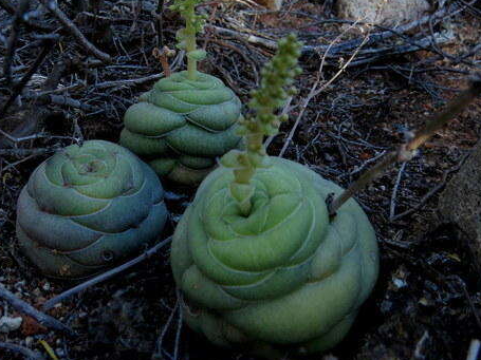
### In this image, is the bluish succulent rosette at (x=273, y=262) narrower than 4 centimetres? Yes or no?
No.

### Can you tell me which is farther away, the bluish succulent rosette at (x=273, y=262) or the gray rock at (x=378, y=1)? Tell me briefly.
Probably the gray rock.

